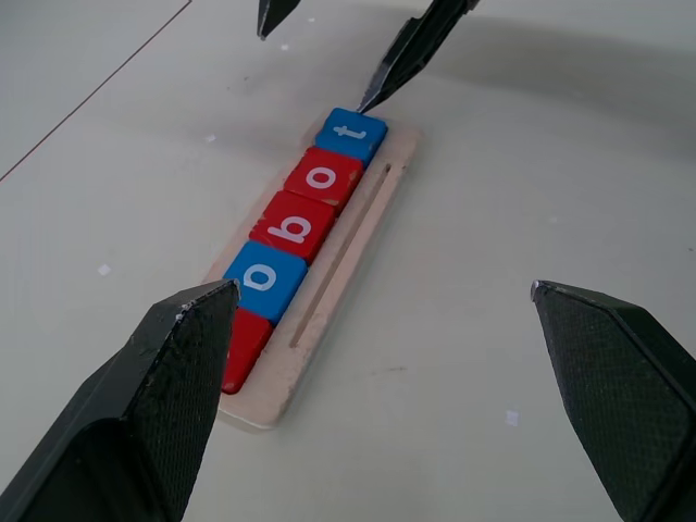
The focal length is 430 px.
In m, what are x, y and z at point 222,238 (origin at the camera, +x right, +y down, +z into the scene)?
(-0.060, -0.011, 0.203)

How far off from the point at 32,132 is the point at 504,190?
0.893 ft

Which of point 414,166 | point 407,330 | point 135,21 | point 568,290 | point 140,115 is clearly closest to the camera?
point 568,290

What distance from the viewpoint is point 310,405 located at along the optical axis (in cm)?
16.0

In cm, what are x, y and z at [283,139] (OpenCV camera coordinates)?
(-3.6, -6.8, 23.6)

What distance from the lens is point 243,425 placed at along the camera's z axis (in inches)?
6.16

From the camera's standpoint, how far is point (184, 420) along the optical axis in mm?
71

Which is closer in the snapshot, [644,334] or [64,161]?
[644,334]

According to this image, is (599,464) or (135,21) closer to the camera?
(599,464)

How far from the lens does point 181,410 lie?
70 millimetres

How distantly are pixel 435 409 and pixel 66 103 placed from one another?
28.0cm

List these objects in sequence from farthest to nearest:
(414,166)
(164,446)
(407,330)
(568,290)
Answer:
(414,166)
(407,330)
(568,290)
(164,446)

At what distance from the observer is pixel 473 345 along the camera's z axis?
6.64 inches

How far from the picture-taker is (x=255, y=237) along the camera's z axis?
0.191 meters

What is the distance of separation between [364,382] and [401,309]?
34 millimetres

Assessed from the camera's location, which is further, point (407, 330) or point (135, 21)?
point (135, 21)

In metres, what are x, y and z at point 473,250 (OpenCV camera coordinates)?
(0.056, -0.005, 0.192)

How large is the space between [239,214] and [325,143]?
57 mm

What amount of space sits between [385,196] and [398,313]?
61mm

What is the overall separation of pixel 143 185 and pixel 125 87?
0.090 meters

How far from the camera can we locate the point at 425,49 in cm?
20.1

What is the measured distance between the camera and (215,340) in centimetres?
8.5

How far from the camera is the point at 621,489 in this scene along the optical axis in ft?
0.230
